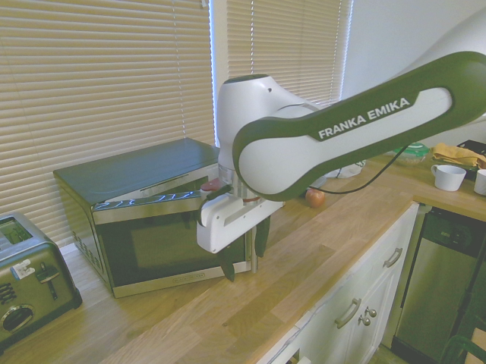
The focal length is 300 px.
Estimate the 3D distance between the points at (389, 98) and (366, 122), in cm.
2.8
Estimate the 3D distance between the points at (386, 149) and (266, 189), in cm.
12.9
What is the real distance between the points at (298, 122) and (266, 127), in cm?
3.5
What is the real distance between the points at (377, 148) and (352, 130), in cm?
3.0
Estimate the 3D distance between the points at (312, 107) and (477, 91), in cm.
18.7
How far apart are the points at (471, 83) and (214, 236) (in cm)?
35.0
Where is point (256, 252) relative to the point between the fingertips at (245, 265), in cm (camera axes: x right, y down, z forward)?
2.2, -2.0, 2.8
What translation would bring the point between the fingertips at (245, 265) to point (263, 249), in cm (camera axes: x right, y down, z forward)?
3.5, -2.8, 1.2
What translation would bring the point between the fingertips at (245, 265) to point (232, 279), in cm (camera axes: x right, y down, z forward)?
-2.4, 1.3, -4.2
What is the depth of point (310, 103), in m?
0.419
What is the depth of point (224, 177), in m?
0.476
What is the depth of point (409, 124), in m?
0.275
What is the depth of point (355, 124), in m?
0.289
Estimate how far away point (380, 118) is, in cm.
28.1
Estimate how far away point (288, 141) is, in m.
0.316
